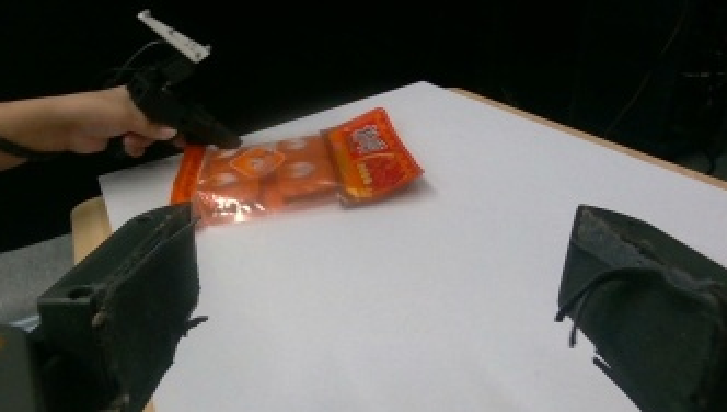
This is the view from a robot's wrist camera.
For this image, determine the depth of the point at 307,209.
a. 18.7 inches
b. 12.6 inches
Answer:
a
What's the depth to the point at 213,132?
a. 39.5 inches
b. 21.8 inches
c. 71.6 inches
Answer:
b
The point at 408,253: more than 30 inches from the lens or not?
a. Yes
b. No
Answer:
b
Measure how far the point at 307,209 and the point at 263,404 are from each other.
a. 8.8 inches
b. 12.8 inches
Answer:
a
Estimate how far from the lens the point at 270,139 is.
a. 45.5 inches
b. 24.8 inches
Answer:
b
Find the distance between the point at 263,404 and the camera.
a. 32.6 inches
b. 19.2 inches
c. 55.2 inches
d. 11.3 inches
Answer:
d
Can you tell how far the point at 154,141 is from the camera?
a. 21.6 inches
b. 35.7 inches
Answer:
a
